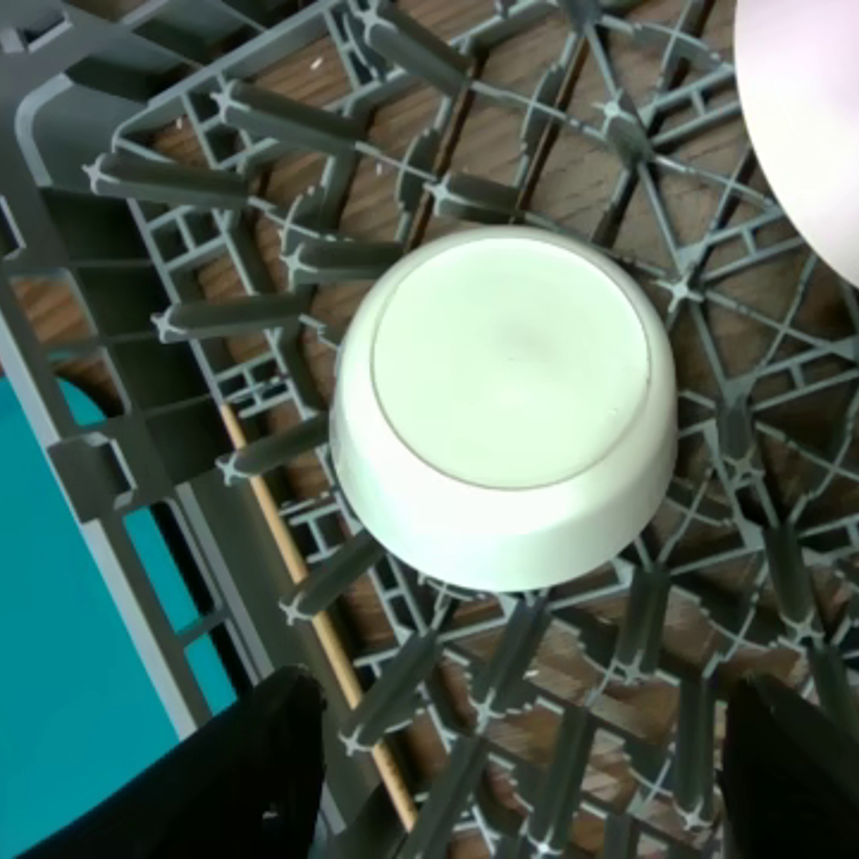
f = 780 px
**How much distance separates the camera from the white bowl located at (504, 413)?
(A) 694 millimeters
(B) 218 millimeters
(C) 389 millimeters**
B

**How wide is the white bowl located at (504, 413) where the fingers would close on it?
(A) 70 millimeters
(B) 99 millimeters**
B

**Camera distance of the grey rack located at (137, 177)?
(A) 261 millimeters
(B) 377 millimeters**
A

